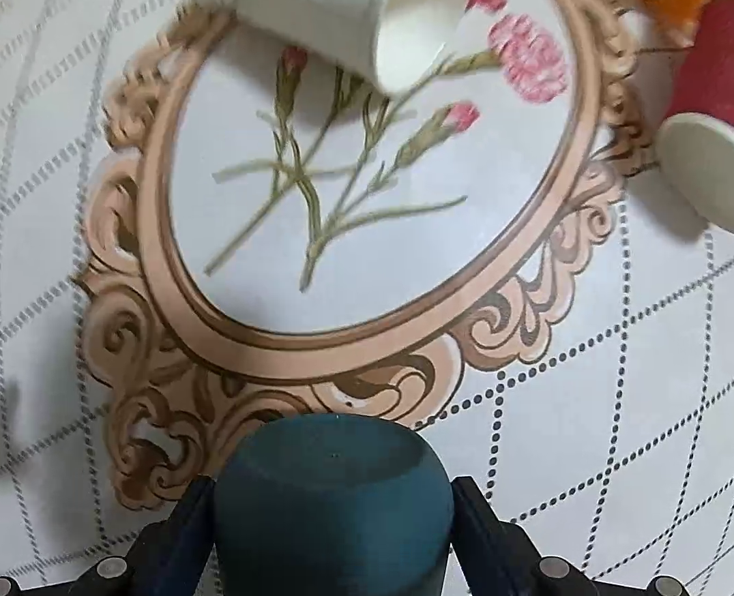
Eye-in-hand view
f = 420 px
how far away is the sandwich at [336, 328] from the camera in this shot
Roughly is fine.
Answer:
There isn't a sandwich in this view.
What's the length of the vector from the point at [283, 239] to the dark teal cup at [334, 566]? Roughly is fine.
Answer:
Just about 11 centimeters.
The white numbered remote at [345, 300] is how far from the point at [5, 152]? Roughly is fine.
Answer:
I can't see the white numbered remote here.
